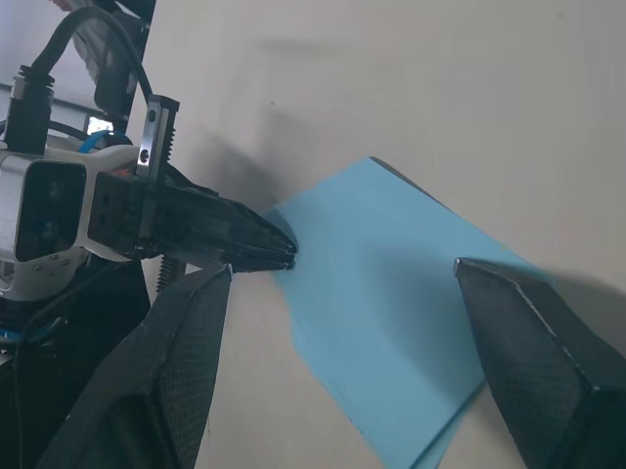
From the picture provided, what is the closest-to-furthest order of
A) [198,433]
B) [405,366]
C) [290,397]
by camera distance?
[198,433] < [405,366] < [290,397]

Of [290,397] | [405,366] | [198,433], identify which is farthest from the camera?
[290,397]

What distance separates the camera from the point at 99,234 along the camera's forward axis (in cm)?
18.9

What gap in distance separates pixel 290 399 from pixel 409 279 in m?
0.077

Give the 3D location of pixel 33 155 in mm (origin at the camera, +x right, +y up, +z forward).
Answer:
(-119, 32, 160)

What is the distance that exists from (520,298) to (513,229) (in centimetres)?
3.2

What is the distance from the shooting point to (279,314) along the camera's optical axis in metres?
0.184

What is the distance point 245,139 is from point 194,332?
0.190 m

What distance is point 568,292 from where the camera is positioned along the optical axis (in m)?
0.086

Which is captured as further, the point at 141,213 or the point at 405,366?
the point at 141,213

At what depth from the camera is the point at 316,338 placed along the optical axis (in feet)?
0.502

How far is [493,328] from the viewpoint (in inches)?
3.30

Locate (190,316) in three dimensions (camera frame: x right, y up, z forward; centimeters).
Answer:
(-2.3, -1.6, 7.0)

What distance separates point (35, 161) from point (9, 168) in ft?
0.034

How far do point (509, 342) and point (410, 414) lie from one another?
0.043 metres

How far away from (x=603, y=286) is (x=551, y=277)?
10 mm

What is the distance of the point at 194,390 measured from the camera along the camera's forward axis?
0.071 m

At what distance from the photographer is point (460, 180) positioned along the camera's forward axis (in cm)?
11.3

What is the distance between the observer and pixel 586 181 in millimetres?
88

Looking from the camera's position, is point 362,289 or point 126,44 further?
point 126,44

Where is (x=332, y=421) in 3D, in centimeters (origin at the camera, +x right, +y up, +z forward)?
(0.6, -6.6, 13.2)

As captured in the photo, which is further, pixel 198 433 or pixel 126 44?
pixel 126 44

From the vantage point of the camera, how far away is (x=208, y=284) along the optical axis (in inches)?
3.29
